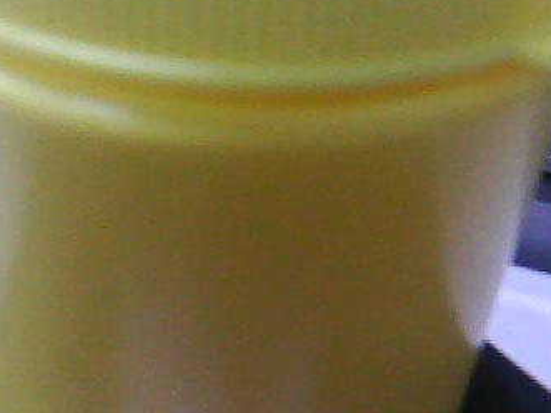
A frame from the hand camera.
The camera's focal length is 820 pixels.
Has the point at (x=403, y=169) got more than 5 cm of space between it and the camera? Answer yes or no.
yes
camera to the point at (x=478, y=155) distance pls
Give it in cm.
approximately 7.0 cm
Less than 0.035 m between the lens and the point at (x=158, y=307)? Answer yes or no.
no
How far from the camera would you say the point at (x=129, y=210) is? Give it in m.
approximately 0.060 m
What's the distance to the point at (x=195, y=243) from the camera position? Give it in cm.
approximately 6.1 cm
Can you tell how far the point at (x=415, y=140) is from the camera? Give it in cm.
approximately 6.4 cm
